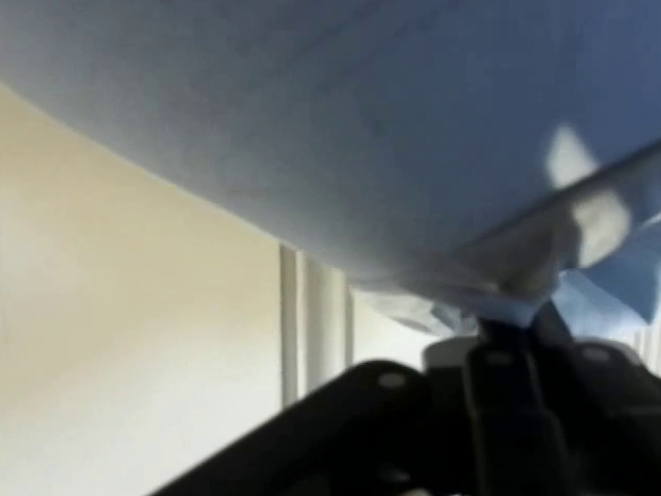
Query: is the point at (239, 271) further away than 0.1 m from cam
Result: Yep.
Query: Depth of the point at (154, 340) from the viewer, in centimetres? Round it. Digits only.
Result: 18
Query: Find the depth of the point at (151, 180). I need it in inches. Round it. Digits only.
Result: 7
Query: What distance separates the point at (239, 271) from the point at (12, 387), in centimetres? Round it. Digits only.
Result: 6
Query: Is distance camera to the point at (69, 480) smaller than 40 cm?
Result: Yep.
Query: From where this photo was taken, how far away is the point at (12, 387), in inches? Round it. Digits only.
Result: 6
